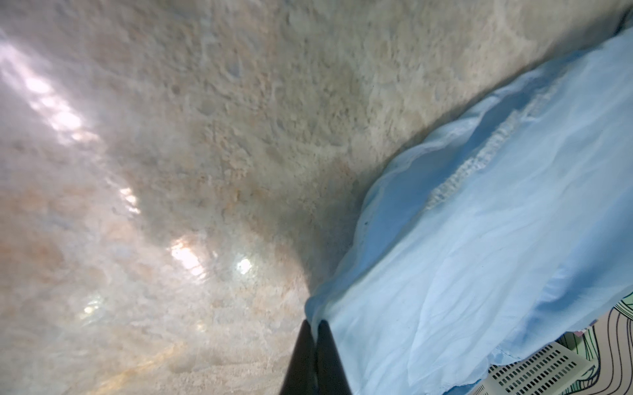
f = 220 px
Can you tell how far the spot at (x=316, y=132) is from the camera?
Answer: 3 inches
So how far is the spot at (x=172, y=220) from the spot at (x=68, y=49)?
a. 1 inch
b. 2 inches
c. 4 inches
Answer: b
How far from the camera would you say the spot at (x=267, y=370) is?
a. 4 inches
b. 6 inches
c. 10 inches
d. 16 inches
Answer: b
